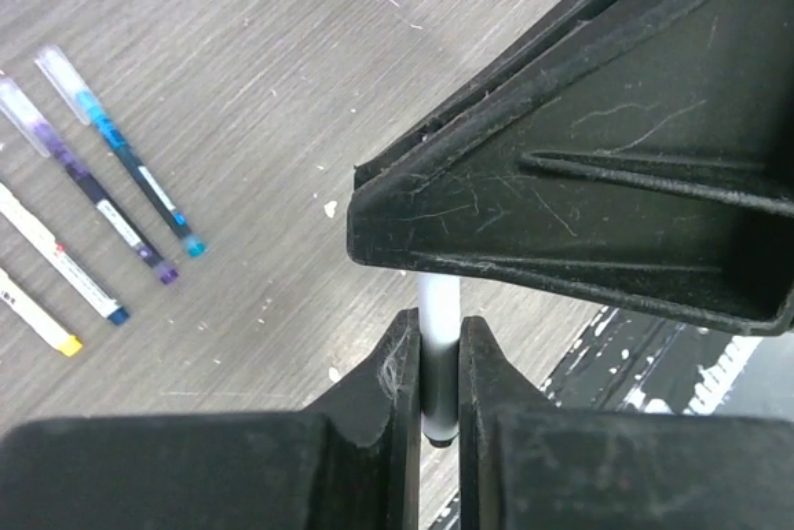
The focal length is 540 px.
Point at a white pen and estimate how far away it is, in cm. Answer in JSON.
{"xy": [35, 231], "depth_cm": 29.3}
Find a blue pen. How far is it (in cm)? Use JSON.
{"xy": [52, 62], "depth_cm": 30.3}
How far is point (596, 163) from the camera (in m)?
0.092
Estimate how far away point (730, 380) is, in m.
0.430
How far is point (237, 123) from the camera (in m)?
0.335
